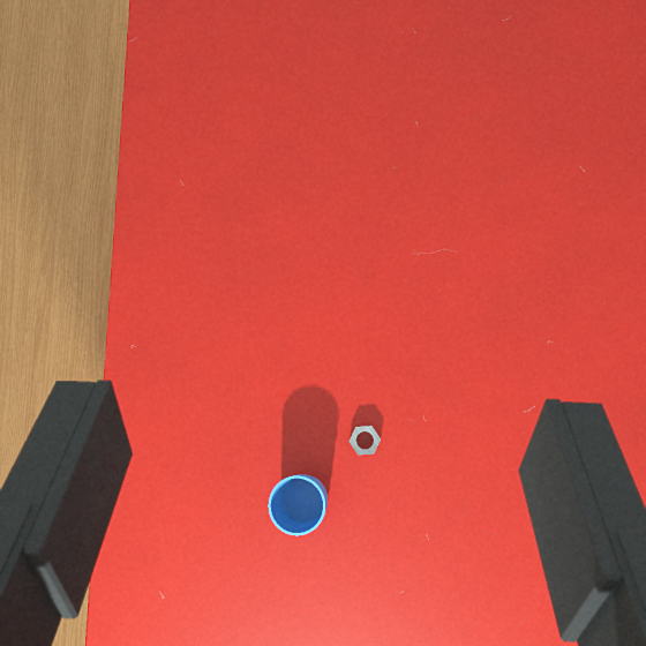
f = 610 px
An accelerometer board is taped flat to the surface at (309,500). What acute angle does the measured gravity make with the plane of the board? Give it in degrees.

90°.

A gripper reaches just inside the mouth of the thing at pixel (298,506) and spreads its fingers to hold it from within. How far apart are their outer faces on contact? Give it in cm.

3.4 cm.

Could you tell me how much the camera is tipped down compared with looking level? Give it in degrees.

78°.

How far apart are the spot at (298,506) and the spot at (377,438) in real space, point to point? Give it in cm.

7.3 cm.

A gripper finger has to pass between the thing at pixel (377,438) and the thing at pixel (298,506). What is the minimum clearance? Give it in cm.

3.2 cm.

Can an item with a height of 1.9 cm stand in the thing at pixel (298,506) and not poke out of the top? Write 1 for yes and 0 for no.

1

